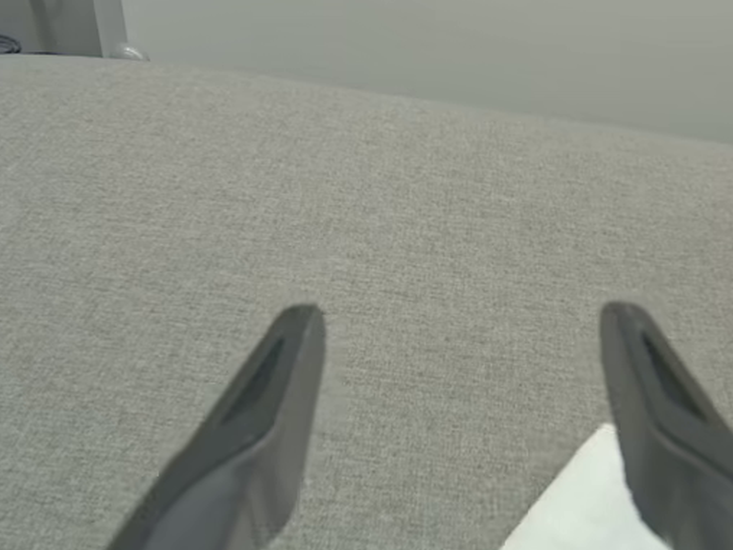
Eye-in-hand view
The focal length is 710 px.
the surface at (577, 347) depth estimate - 250 millimetres.
greater camera distance (the surface at (512, 153), the surface at (71, 277)) - The surface at (512, 153).
camera-nearest of the surface at (709, 207) and the surface at (502, 423) - The surface at (502, 423).
closer to viewer the surface at (560, 438) vs the surface at (437, 87) - The surface at (560, 438).
Euclidean distance the surface at (709, 207) to the surface at (502, 423) - 188 millimetres.
range the surface at (577, 347) to the surface at (71, 277) - 188 millimetres.
true distance the surface at (560, 438) to the surface at (512, 153) - 189 millimetres.
